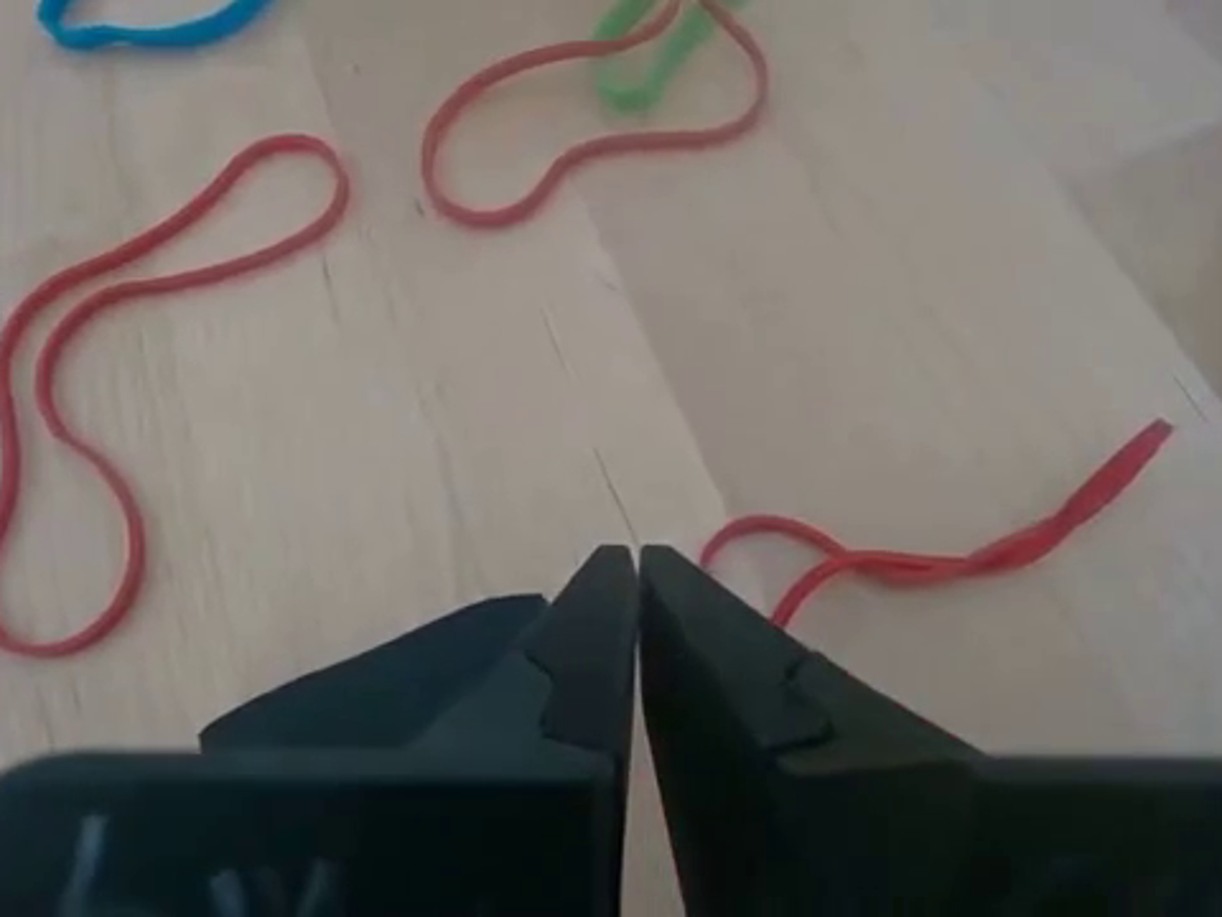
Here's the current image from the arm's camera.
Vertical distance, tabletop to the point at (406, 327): 0.0 centimeters
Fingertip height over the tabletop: 4.0 centimeters
